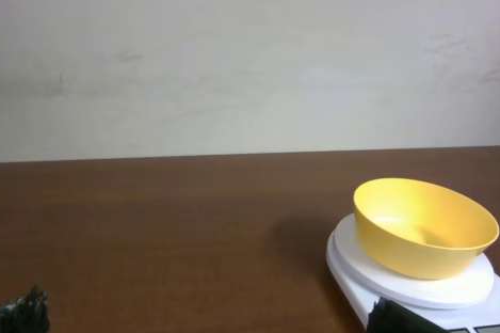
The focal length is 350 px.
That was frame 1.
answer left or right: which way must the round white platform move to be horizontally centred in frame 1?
Left
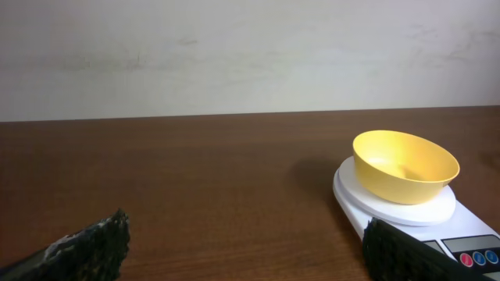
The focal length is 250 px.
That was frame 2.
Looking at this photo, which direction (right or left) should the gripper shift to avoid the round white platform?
Left
